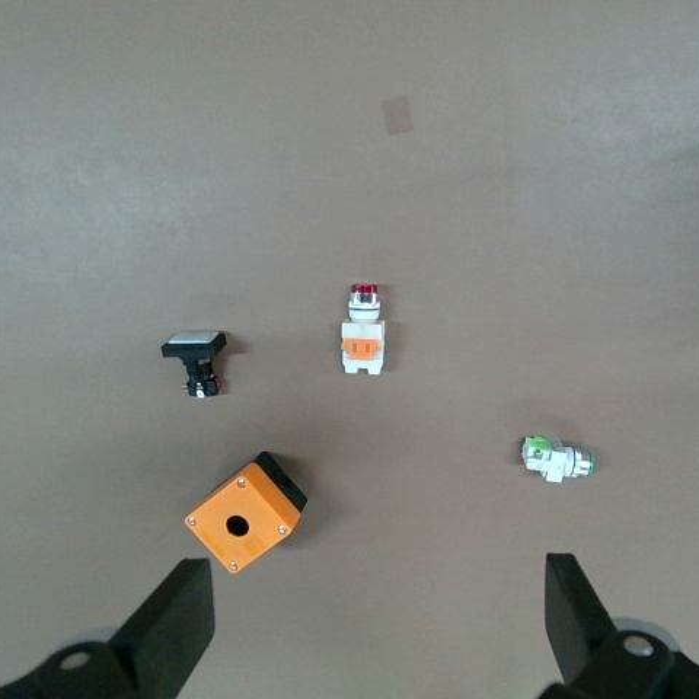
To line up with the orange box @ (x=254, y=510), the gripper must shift left.
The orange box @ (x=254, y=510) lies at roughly 51.6 cm from the camera.
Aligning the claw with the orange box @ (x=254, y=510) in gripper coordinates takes 14.1 cm left and 11.0 cm down.
